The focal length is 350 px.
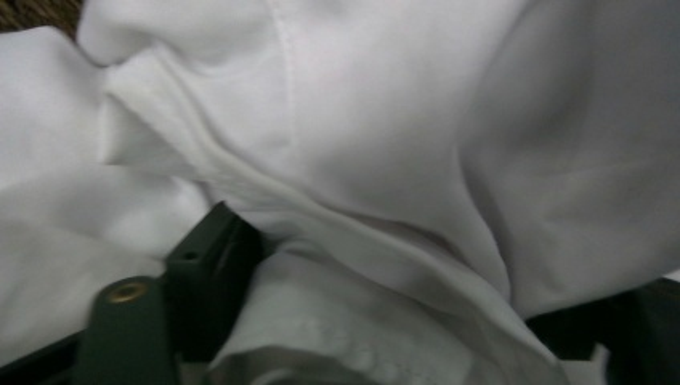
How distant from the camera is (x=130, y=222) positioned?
0.379ft

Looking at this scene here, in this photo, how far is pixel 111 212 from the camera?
11.6 centimetres

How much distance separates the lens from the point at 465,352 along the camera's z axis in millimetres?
70

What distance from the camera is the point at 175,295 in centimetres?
6.9

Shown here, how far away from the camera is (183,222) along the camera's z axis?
11.2 centimetres

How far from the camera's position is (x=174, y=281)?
0.07m
